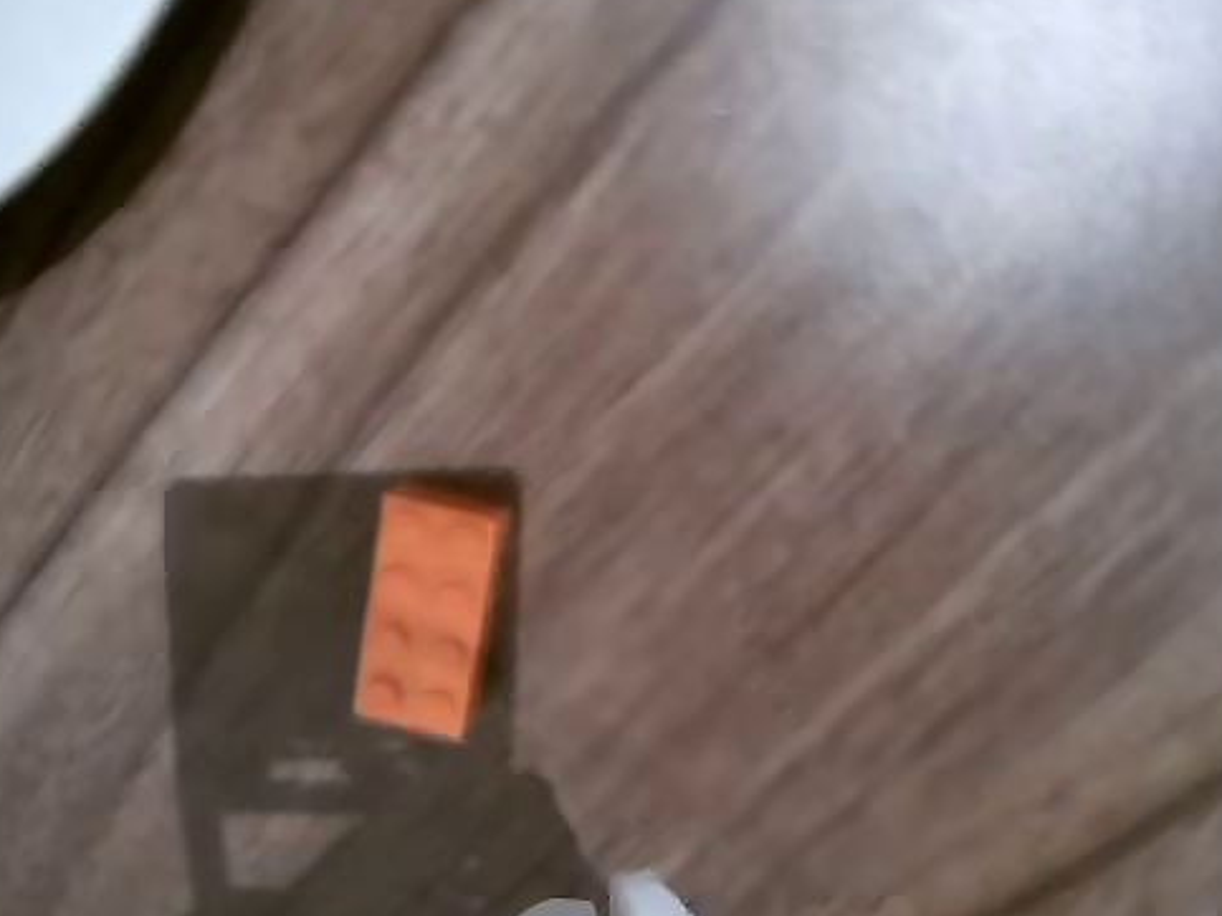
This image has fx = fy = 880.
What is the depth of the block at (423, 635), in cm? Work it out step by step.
Real size ≈ 3.7 cm
Opposite edges: (408, 728), (448, 494)
Size in pixels = √((448 - 408)² + (728 - 494)²) = 237 px
Depth = focal length × real size / size in pixels = 880 × 3.7 / 237 = 13.7 cm
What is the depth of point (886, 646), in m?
0.13
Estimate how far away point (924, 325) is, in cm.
12.4
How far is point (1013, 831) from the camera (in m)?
0.13
